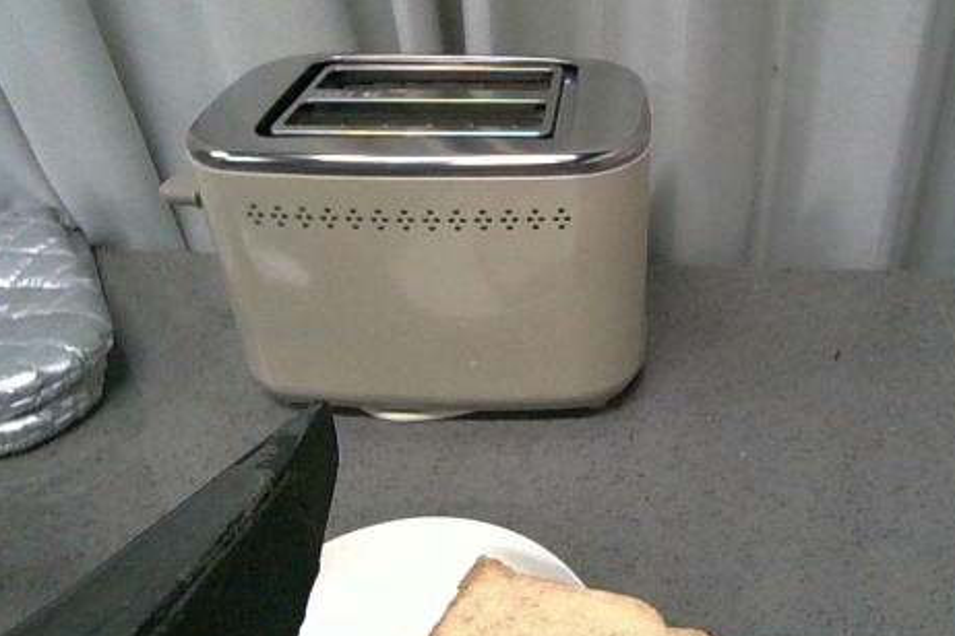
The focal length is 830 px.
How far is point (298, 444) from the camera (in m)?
0.087
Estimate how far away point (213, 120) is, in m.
0.449
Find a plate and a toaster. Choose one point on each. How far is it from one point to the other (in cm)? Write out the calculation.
Plate: at (389, 579), depth ≈ 40.7 cm
Toaster: at (430, 219), depth ≈ 42.2 cm
Gap across the image ≈ 18.0 cm
Depth gap = 42.2 - 40.7 = 1.5 cm
Distance = √(gap across the image² + depth gap²) = √(18.0² + 1.5²) = 18.1 cm
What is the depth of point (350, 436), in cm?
49.7
